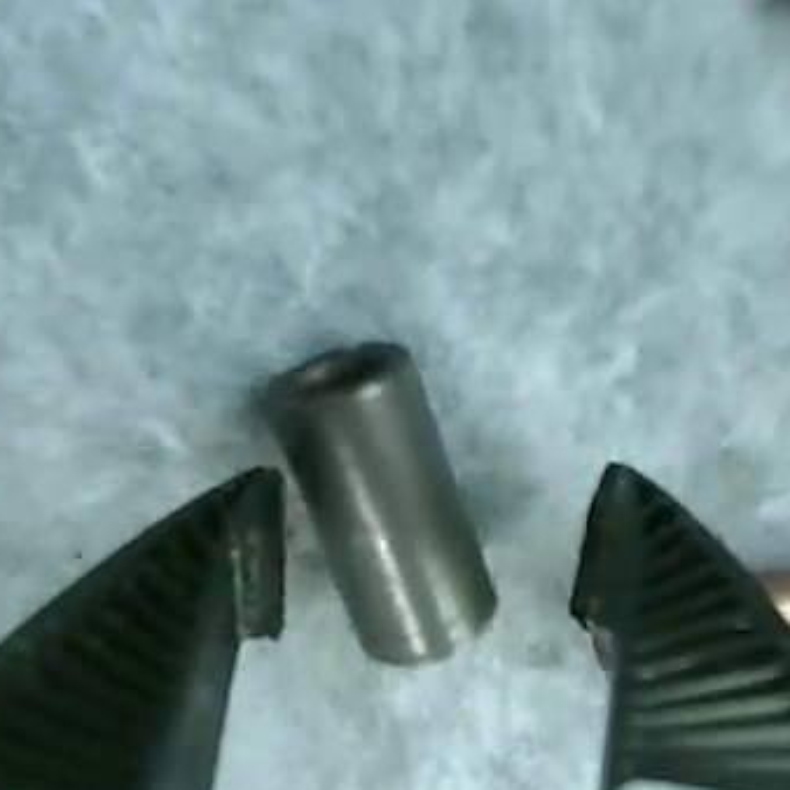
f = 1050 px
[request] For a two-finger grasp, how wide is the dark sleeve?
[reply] 17 mm
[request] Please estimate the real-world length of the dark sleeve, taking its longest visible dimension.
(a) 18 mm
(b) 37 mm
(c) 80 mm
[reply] b
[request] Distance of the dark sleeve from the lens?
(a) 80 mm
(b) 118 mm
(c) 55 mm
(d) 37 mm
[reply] b
